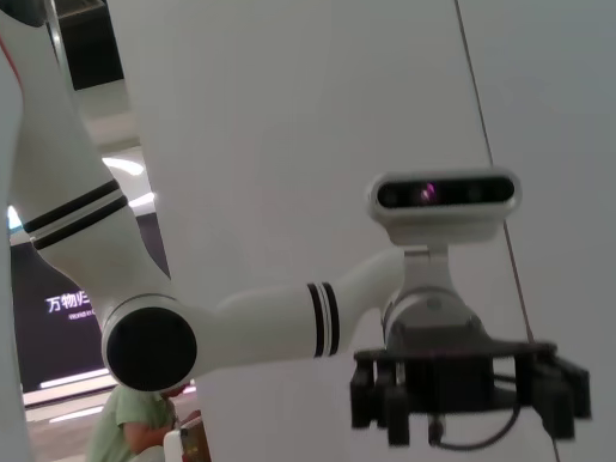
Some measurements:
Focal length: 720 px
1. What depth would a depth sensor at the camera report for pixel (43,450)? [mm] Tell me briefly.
Pixel (43,450) is at a depth of 4245 mm.
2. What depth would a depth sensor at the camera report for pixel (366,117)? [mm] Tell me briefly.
Pixel (366,117) is at a depth of 816 mm.
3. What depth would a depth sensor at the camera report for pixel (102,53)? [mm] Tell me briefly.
Pixel (102,53) is at a depth of 3753 mm.
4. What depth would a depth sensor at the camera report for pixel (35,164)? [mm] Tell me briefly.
Pixel (35,164) is at a depth of 469 mm.
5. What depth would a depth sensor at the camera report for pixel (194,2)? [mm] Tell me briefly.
Pixel (194,2) is at a depth of 847 mm.
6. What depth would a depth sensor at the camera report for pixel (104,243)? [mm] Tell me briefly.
Pixel (104,243) is at a depth of 488 mm.
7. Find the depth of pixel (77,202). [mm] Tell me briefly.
Pixel (77,202) is at a depth of 481 mm.
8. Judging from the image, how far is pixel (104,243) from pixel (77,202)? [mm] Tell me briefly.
The real-world distance between pixel (104,243) and pixel (77,202) is approximately 31 mm.
